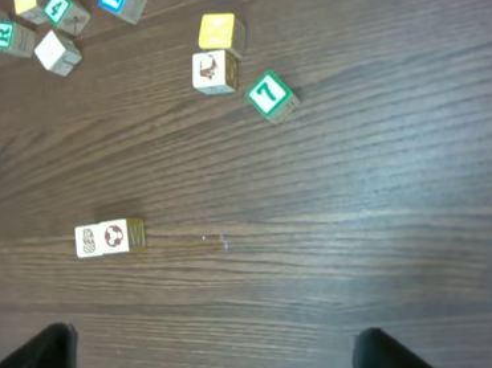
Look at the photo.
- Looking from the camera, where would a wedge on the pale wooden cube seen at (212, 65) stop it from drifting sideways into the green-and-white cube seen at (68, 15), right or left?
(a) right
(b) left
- b
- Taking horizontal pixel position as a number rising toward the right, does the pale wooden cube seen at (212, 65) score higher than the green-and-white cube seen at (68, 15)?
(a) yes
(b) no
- a
